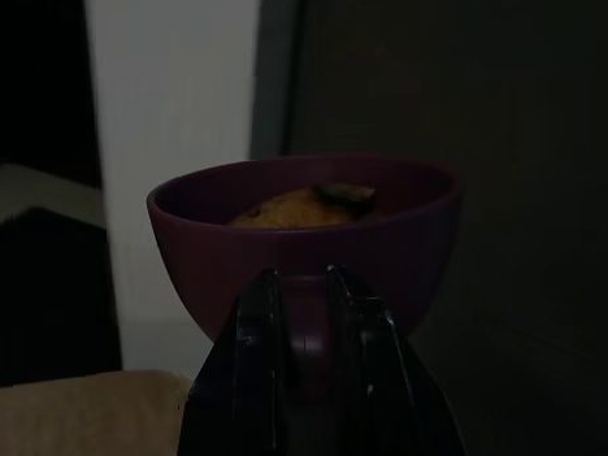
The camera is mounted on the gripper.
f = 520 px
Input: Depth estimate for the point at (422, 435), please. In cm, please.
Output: 6.6 cm
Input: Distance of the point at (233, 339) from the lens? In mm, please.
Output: 79 mm
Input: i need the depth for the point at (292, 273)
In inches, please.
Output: 4.4 in
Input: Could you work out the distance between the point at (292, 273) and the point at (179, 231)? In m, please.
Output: 0.033 m
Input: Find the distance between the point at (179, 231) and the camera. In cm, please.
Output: 12.7 cm
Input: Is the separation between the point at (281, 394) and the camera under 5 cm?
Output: No
